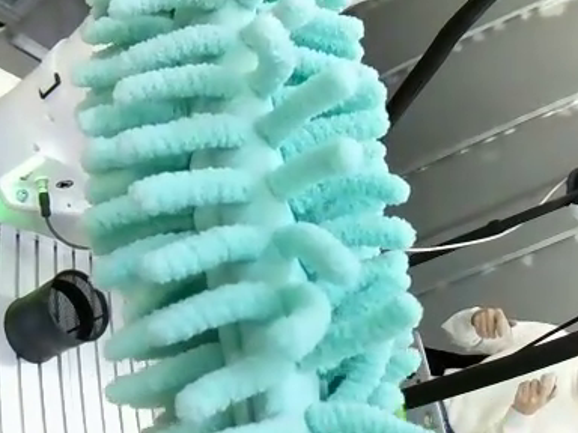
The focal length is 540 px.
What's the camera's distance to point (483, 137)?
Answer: 86.1 in.
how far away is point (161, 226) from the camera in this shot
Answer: 4.0 in.
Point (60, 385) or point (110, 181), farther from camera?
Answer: Point (60, 385).
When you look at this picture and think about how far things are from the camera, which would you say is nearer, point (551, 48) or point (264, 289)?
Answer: Point (264, 289).
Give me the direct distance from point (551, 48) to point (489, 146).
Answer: 21.3 in.
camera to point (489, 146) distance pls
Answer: 85.6 in.
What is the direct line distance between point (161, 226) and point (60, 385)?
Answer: 18.9 in.
